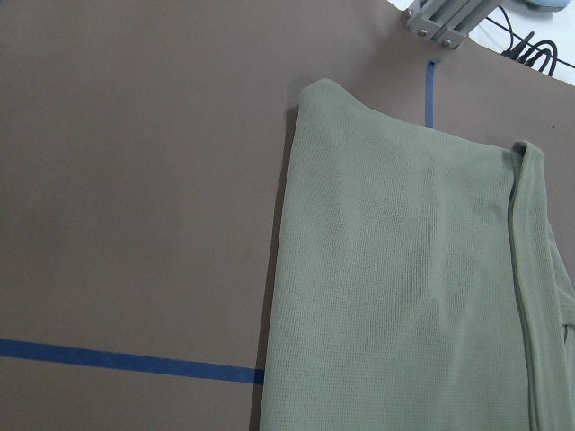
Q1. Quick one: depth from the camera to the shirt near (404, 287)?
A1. Maybe 36.3 centimeters.

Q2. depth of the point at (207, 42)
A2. Roughly 37.0 centimeters from the viewpoint.

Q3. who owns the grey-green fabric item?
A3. Can't tell who owns it from the photo.

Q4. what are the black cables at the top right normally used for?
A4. Carrying power or data

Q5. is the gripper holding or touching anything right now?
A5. I can't see any gripper fingers in view, so I can't tell whether it's holding or touching anything.

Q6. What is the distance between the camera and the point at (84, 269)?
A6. Its depth is about 28.1 centimeters.

